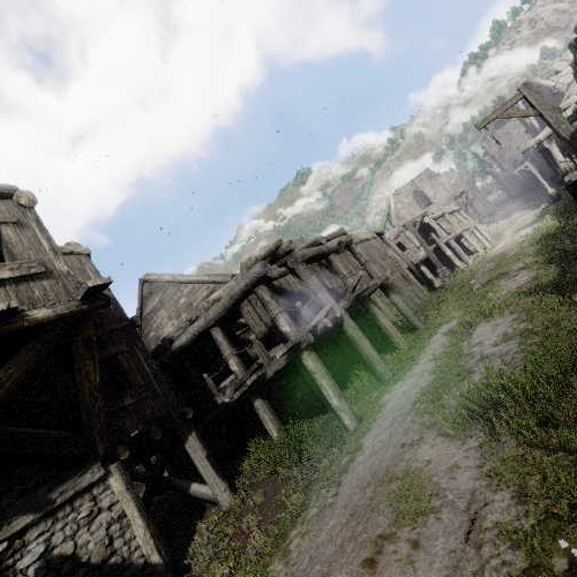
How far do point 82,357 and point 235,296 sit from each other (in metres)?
4.49

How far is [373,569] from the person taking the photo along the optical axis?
4.50 metres

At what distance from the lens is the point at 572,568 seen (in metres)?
3.23

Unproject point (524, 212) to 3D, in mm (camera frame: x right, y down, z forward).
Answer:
(27006, -8818, 42966)

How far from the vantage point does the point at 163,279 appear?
15.7m

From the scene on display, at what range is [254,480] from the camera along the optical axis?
1046cm

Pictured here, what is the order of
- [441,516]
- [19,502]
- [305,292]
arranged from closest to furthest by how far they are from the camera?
[441,516]
[19,502]
[305,292]

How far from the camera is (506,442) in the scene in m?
5.01

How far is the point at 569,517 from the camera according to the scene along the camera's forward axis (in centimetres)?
350

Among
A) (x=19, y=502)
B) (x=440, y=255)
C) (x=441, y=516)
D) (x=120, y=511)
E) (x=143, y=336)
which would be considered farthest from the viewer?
(x=440, y=255)

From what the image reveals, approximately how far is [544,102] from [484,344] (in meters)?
6.28

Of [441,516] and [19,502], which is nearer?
[441,516]

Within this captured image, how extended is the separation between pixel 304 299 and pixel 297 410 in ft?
13.7

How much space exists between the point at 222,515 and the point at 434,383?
6117 millimetres

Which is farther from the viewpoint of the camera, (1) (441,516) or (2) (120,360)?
(2) (120,360)

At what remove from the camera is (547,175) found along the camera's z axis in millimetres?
51072

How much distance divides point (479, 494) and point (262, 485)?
6.50 meters

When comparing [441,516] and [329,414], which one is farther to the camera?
[329,414]

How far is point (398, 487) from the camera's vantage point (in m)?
5.63

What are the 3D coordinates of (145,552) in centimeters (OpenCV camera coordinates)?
(-284, 519, 761)

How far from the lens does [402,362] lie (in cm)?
1107

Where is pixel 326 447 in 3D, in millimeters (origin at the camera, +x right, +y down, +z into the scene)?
(866, 3729, 9110)

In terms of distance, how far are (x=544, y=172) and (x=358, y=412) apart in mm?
57892
